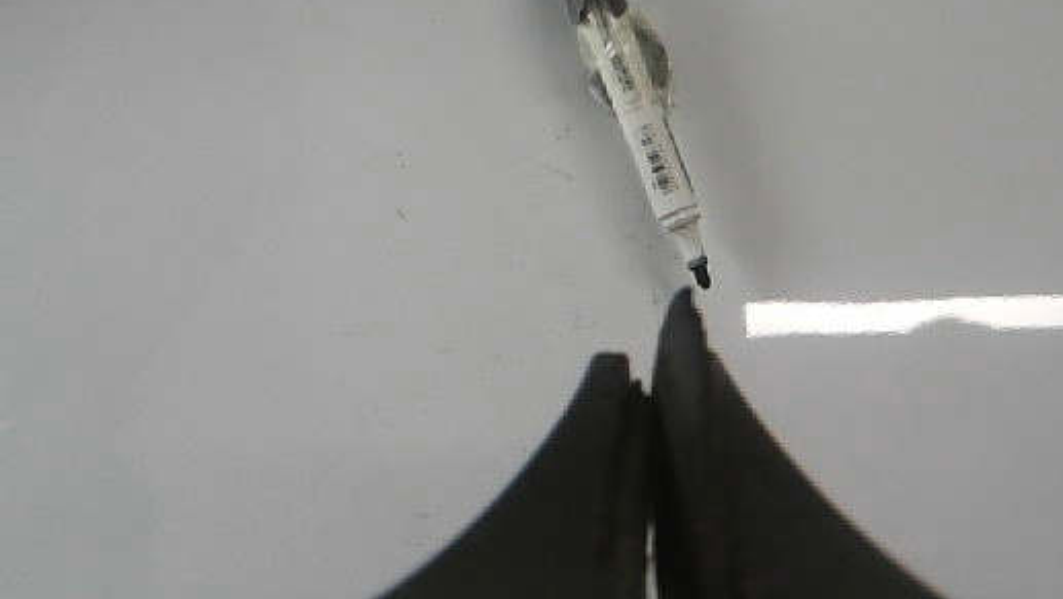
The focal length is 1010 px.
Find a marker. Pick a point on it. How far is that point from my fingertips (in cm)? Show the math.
Where the fingertips would meet: pixel (656, 485), depth: about 11.6 cm
Marker: pixel (628, 116), depth: about 33.0 cm
Forward = object depth - fingertip depth = 33.0 - 11.6 = 21.4 cm
Right of the fingertips: about -1.0 cm
Down from the fingertips: about -5.9 cm
Straight-line distance = sqrt(forward^2 + right^2 + down^2) = sqrt(21.4^2 + (-1.0)^2 + (-5.9)^2) = 22.2 cm
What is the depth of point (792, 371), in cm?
33.4
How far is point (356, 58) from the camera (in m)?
0.361
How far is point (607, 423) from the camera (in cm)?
9.4
